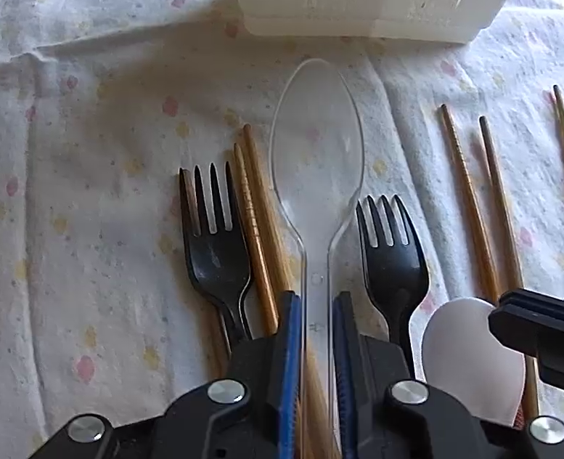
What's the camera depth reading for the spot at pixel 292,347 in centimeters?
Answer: 9.7 centimeters, roughly.
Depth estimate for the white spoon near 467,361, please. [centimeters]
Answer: Maybe 14.0 centimeters.
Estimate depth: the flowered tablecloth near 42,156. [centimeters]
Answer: Estimated at 18.9 centimeters.
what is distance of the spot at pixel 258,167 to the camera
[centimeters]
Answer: I'd say 19.0 centimeters.
